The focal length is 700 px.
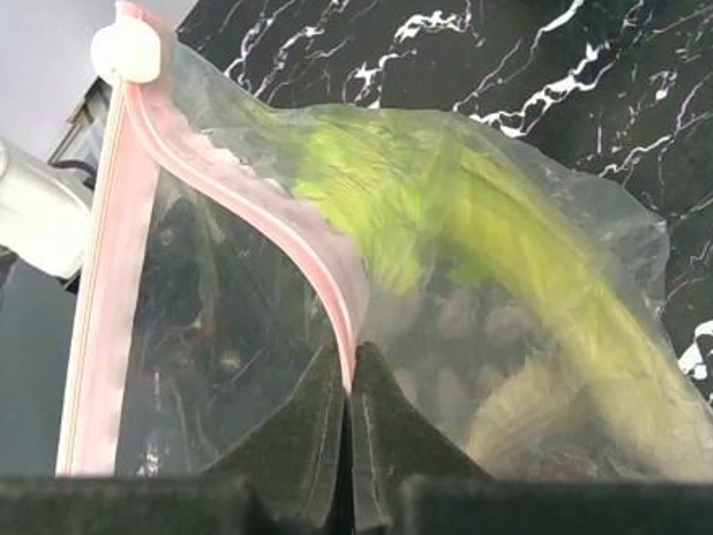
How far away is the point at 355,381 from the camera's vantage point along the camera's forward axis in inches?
4.61

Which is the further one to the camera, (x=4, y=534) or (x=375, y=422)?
(x=375, y=422)

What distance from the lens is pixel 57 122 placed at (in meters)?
0.798

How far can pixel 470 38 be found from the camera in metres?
0.517

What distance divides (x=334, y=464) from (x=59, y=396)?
703 millimetres

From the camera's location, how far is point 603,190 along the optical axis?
434 millimetres

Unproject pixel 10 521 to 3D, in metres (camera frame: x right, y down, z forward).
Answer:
(-0.016, 0.012, 0.033)

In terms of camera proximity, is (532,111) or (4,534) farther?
(532,111)

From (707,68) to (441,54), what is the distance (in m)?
0.190

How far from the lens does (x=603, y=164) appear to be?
43.9 cm

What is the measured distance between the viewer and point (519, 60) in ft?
1.606

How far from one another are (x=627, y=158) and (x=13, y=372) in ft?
2.190

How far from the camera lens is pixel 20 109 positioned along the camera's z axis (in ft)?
2.498

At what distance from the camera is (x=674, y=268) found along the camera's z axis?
40.2 cm

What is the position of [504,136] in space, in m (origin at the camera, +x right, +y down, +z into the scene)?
(0.099, -0.087, 0.469)

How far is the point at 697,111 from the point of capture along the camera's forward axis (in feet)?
1.357

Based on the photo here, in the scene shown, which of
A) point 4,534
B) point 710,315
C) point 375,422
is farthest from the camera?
point 710,315

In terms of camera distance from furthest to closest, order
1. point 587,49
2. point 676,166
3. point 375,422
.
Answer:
point 587,49 → point 676,166 → point 375,422

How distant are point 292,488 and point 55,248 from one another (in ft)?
1.447

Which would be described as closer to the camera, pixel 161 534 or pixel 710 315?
pixel 161 534

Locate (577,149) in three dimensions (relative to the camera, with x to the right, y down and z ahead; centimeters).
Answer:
(14.2, -7.6, 45.2)

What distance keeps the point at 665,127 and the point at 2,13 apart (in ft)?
2.002

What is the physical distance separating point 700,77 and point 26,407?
2.285 feet
